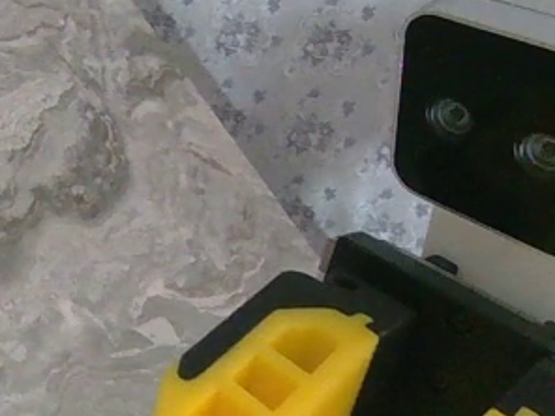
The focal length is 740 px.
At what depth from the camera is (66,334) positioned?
1.336 ft

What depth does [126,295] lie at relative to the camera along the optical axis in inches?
18.08

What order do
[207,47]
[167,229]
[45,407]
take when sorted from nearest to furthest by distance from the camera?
1. [45,407]
2. [167,229]
3. [207,47]

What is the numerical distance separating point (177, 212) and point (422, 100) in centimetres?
41.1

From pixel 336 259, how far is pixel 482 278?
3.3 cm

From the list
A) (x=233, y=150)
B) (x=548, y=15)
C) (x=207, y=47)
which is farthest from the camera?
(x=207, y=47)

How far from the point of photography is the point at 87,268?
1.452ft

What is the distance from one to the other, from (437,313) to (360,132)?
0.541 m

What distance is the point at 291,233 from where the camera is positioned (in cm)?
65.6

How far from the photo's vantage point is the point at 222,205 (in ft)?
1.936

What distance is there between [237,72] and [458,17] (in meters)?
0.591

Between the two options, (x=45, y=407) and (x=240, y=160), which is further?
(x=240, y=160)

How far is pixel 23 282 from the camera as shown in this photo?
0.400 m

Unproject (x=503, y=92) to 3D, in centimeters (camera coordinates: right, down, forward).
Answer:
(3.9, -2.0, 13.2)

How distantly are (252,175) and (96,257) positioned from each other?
0.226 m

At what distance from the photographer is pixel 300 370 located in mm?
139

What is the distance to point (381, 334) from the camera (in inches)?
5.84

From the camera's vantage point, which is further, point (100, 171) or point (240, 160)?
point (240, 160)

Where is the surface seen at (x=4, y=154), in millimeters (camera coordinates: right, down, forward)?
(-167, -33, 435)

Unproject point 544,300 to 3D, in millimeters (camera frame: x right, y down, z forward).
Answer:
(57, 20, 164)

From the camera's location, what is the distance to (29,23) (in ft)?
1.684

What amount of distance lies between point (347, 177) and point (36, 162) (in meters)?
0.337
